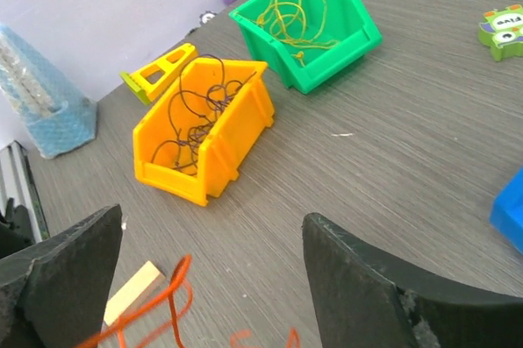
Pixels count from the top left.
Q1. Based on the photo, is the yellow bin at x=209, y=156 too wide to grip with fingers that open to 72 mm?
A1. yes

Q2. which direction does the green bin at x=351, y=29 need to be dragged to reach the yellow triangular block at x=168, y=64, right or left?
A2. left

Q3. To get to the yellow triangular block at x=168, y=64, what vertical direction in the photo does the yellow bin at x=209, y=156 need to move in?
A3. up

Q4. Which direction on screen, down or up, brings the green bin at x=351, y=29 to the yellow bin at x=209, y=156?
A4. down

